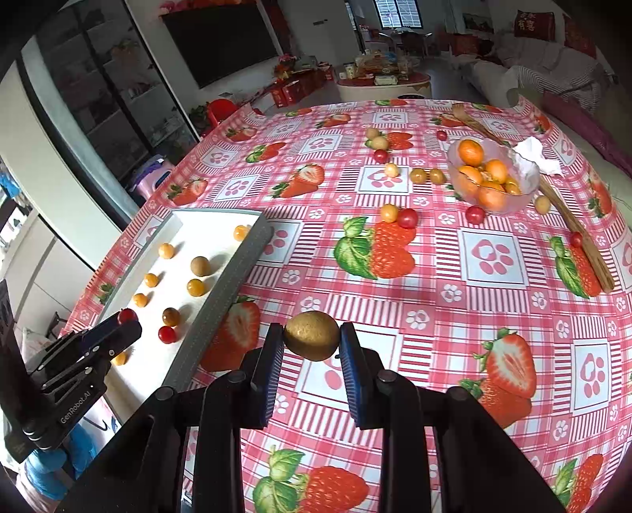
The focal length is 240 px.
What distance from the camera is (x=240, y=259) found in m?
0.25

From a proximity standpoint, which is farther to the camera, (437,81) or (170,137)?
(437,81)

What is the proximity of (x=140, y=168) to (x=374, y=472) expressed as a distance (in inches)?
69.32

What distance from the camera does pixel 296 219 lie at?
0.30 metres

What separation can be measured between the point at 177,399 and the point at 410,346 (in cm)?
16.8

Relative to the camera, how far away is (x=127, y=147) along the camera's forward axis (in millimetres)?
1209

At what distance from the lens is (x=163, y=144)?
58.92 inches

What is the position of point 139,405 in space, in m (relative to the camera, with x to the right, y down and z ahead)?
(-0.198, 0.158, 0.197)

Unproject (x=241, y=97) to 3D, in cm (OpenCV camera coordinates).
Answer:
(-80.6, -202.9, 225.4)

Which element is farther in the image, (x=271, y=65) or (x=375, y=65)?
(x=271, y=65)

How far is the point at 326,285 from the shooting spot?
0.23m

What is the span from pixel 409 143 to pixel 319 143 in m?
0.17

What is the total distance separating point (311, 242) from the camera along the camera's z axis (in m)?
0.27

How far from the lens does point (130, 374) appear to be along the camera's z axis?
0.739 feet

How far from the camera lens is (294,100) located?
101.62 inches

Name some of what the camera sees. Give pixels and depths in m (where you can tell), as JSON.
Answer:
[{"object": "tissue", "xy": [535, 156]}, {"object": "strawberry tablecloth", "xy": [435, 276], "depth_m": 0.203}, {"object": "wooden spoon", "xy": [569, 213]}, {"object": "brown kiwi-like fruit", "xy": [312, 336], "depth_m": 0.111}]

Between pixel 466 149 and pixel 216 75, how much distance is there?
281.6 centimetres

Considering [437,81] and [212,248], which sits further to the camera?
[437,81]
